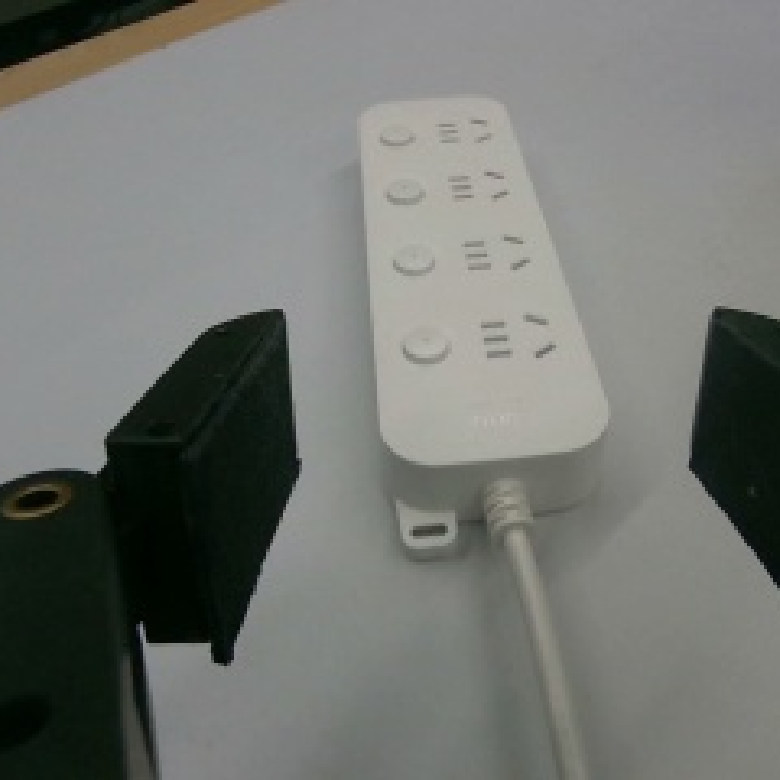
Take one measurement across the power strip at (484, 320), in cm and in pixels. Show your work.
Physical size ≈ 6.5 cm
Opposite edges: (376, 334), (573, 310)
Apparent size = √((573 − 376)² + (334 − 310)²) = 198 px
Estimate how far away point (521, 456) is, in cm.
19.6
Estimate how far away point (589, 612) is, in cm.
19.7
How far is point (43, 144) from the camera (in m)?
0.369
